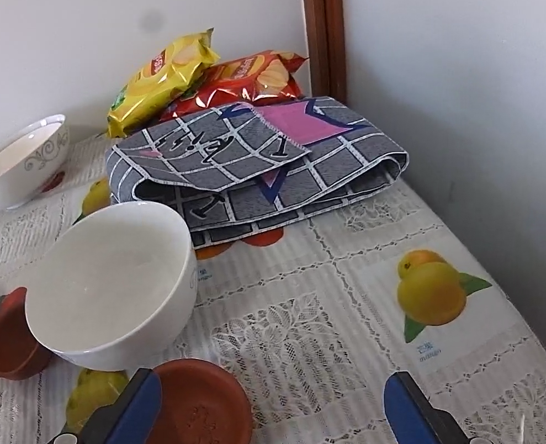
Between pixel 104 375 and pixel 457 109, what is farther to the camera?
pixel 457 109

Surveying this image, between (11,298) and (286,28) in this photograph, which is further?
(286,28)

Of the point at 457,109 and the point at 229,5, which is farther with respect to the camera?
the point at 229,5

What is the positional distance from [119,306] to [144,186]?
91 millimetres

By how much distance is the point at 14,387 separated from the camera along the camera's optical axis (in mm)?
188

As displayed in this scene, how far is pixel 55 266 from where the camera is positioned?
20.8 centimetres

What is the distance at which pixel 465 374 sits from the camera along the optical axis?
0.170 metres

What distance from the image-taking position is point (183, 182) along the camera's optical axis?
25.1 cm

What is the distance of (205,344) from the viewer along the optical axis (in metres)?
0.208

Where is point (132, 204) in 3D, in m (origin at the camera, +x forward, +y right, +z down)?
(0.233, -0.102, -0.015)

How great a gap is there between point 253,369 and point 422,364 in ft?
0.345

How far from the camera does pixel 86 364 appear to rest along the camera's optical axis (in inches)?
6.20

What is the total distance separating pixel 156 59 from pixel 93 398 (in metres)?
0.431

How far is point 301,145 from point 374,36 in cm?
28.7

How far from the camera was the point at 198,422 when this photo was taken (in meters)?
0.152

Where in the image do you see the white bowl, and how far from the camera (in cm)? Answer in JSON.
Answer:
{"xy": [111, 284], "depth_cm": 23.1}

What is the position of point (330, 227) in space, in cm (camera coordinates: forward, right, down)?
(27.6, 4.7, 0.4)

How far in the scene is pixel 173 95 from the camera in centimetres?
41.1
